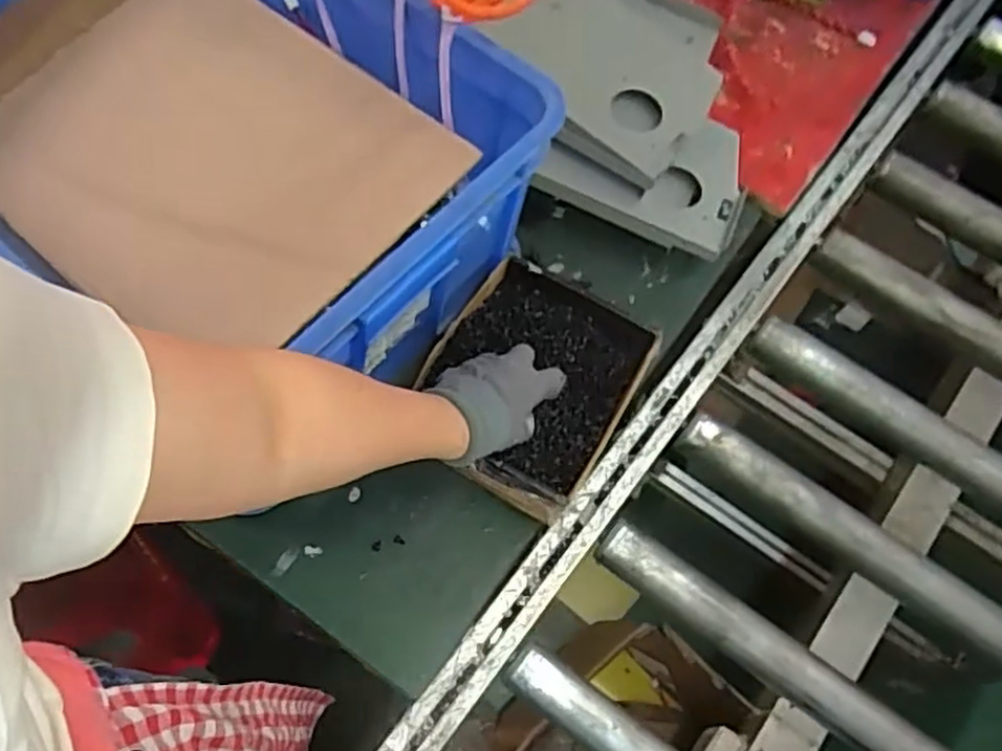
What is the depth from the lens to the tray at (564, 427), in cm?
70.2
